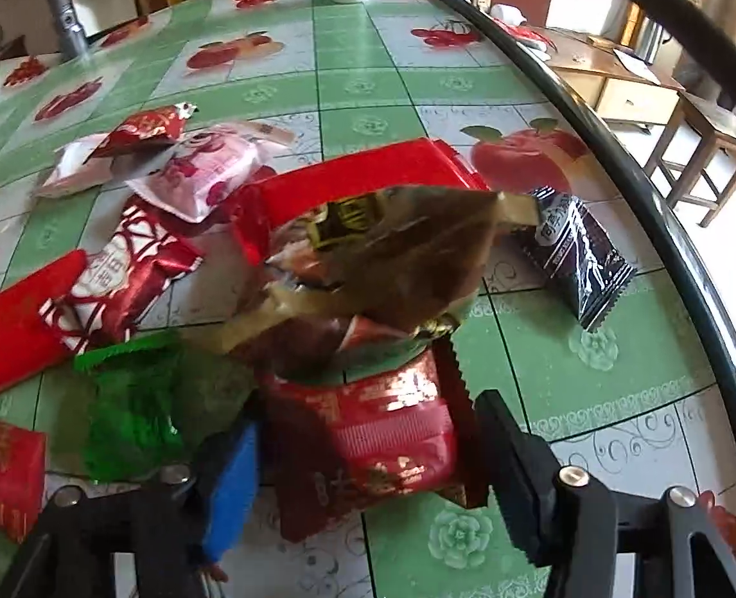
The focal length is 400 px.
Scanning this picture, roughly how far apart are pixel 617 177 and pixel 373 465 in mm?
197

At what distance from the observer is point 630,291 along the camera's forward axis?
146 mm

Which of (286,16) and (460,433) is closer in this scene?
(460,433)

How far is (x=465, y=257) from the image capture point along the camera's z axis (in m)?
0.092

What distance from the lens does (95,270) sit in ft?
0.402

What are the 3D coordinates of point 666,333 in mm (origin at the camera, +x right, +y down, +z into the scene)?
(129, 15, 135)

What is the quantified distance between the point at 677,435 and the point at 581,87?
1665 mm

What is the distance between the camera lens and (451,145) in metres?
0.198

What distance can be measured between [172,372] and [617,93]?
6.225 ft

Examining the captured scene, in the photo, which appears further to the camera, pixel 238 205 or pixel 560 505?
pixel 238 205

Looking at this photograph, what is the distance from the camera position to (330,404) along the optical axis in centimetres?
9.5

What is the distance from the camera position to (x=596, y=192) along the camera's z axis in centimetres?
17.9

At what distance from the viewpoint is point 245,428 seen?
0.308 ft

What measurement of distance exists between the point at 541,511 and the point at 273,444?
7.1 centimetres

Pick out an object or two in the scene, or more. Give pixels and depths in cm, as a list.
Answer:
- red foil pack (377, 429): 9.2 cm

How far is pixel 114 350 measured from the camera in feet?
0.378

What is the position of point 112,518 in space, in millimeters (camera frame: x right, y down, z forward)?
(-55, 46, 61)

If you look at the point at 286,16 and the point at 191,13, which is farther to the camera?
the point at 191,13
